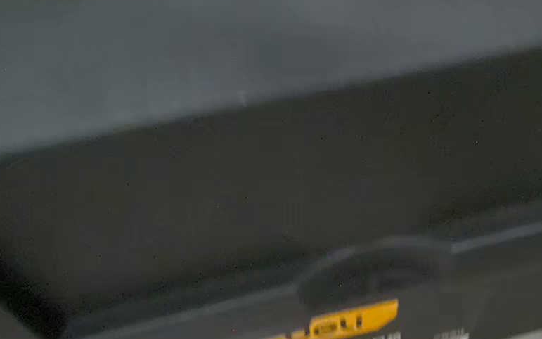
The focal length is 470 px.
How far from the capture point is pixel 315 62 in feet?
0.301

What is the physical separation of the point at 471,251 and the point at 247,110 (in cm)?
7.2

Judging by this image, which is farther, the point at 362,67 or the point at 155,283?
the point at 155,283

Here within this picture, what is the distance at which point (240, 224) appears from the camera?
0.117m

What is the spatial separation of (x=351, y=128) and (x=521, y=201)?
2.34 inches

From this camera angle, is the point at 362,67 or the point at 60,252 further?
the point at 60,252

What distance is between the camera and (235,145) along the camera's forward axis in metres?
0.100

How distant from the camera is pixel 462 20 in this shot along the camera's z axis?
0.089 metres

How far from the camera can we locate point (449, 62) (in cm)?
8.9

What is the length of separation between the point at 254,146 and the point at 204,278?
46 mm

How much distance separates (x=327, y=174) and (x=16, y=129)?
5.7cm

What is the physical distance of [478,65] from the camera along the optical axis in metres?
0.089

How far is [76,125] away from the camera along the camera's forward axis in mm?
96

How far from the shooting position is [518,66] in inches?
3.54

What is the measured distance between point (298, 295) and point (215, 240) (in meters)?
0.026

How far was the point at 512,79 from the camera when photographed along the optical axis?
92 mm

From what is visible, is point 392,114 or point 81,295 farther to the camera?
point 81,295

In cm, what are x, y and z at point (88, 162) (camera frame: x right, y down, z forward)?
(-3.3, -0.1, 10.1)

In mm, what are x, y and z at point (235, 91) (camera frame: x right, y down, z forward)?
(-6, -13, 93)

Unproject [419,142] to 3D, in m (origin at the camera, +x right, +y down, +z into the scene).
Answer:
(0.033, -0.006, 0.103)

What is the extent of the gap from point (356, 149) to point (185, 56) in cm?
3.7
